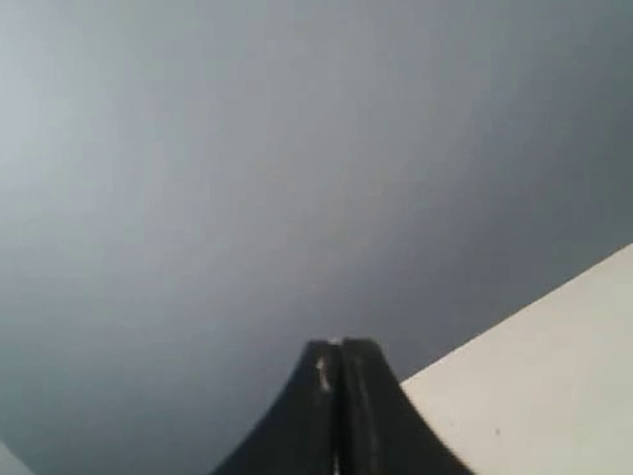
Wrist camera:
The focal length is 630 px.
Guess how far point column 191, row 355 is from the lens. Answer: Around 100.1 cm.
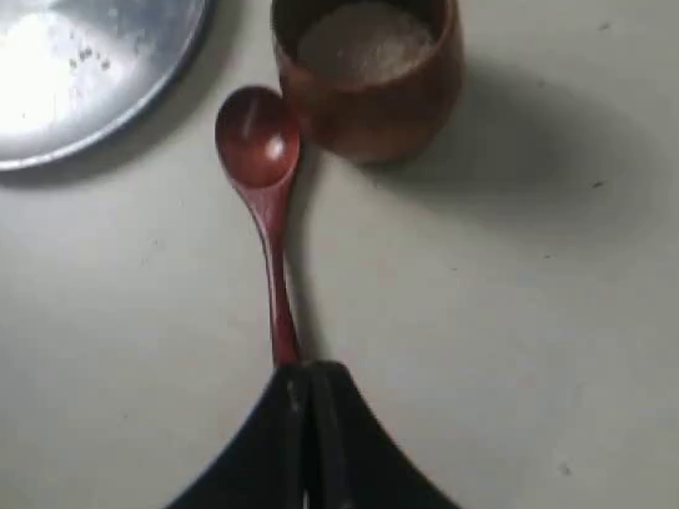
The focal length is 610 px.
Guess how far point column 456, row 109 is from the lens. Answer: Around 28.2 cm.
